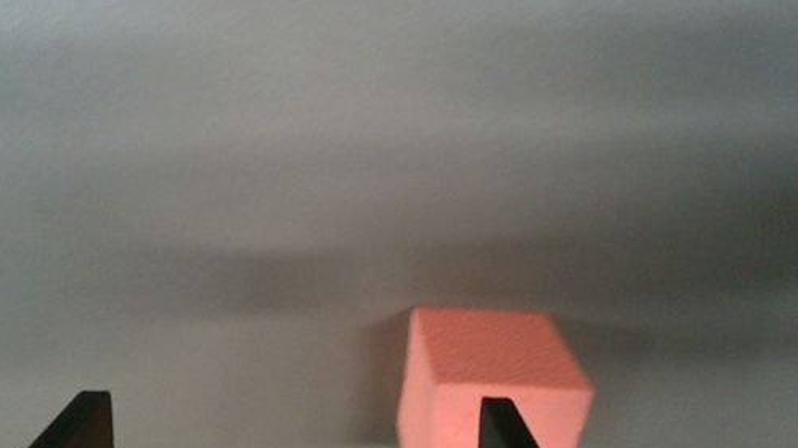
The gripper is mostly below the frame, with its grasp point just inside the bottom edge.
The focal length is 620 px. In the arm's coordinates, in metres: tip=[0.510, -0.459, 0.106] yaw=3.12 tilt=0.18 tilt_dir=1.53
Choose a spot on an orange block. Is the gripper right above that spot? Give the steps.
Orange block: pixel (468, 357)
Where the gripper would land: (312, 270)
Offset right in the image ≈ 0.060 m
Offset up in the image ≈ -0.022 m
Image right, in the arm's axes = (cos(yaw), sin(yaw)) = (cos(3.12), sin(3.12)) = (-1.000, 0.022)
Image up, in the arm's axes = (-sin(yaw), cos(yaw)) = (-0.022, -1.000)
Move = offset right × image right + offset up × image up = 0.060 × (-1.000, 0.022) + (-0.022) × (-0.022, -1.000) = (-0.060, 0.023) m
Goal = tip + move = (0.510, -0.459) + (-0.060, 0.023) = (0.450, -0.436) m
Distance to move = √((-0.060)² + 0.023²) = 0.064 m
Lined up (within 0.02 m)? 0.064 ≥ 0.02, so no
